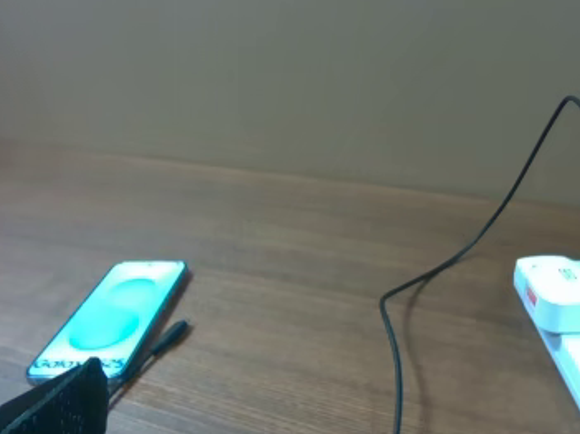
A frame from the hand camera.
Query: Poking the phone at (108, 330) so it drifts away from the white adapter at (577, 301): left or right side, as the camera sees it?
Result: Right
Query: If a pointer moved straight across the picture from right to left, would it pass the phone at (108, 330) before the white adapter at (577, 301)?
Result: No
